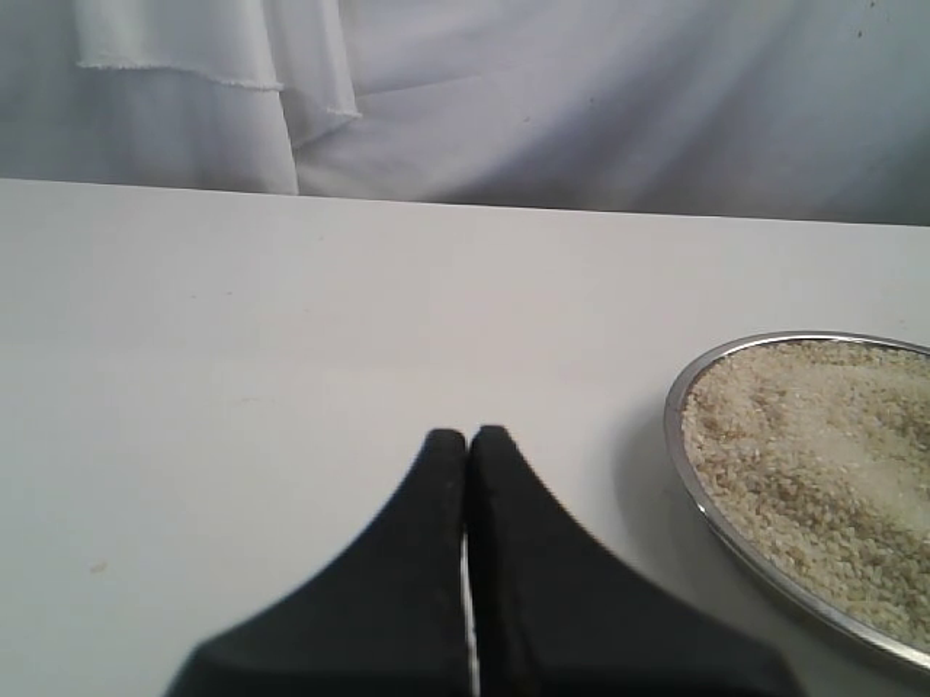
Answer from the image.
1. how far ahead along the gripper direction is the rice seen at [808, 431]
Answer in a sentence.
The approach-axis offset between the TCP and the rice seen at [808, 431] is 22.2 cm.
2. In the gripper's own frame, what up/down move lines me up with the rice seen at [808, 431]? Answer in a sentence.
The up/down offset of the rice seen at [808, 431] from the tool axis, in gripper coordinates, is 11.2 cm down.
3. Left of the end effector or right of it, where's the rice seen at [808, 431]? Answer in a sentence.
Relative to the end effector, the rice seen at [808, 431] falls on the right.
